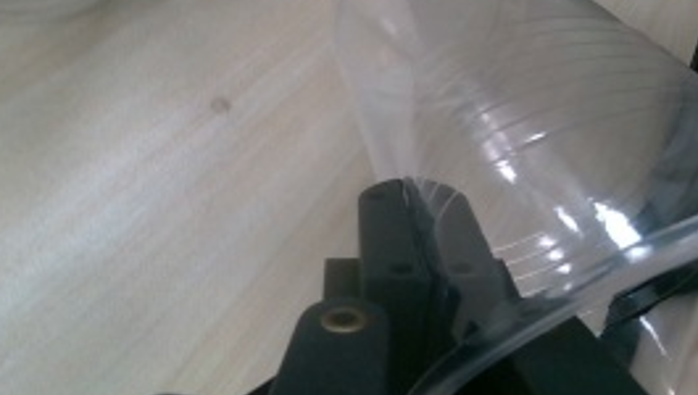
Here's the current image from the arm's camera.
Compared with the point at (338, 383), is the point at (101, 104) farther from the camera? yes
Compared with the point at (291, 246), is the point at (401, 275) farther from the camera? no
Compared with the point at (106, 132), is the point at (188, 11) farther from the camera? yes
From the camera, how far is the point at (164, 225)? From where the picture was taken, the point at (164, 225) is about 0.158m away.
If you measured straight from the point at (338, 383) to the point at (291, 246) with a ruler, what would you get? The point at (338, 383) and the point at (291, 246) sit about 0.111m from each other.
